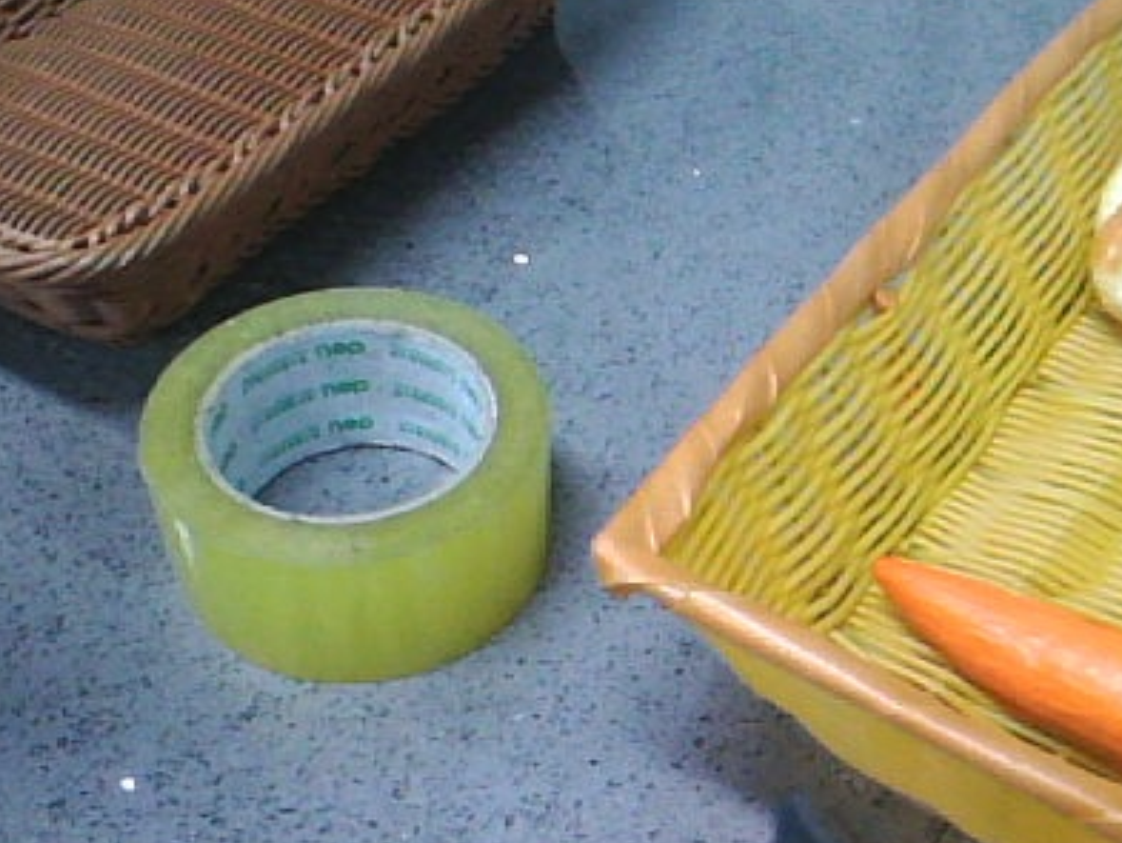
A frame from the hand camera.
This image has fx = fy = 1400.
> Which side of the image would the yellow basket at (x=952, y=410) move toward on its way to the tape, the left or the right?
left
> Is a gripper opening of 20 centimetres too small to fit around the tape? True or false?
False.
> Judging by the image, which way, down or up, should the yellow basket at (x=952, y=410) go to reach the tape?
down
